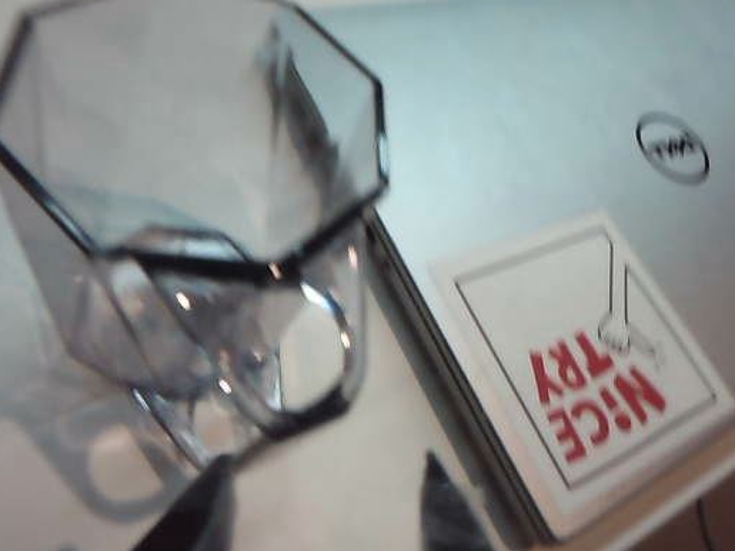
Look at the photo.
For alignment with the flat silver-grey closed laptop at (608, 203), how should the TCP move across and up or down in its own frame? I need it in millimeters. right: 99 millimetres; down: 48 millimetres
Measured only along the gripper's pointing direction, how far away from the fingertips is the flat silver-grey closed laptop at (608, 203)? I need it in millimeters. 179 millimetres
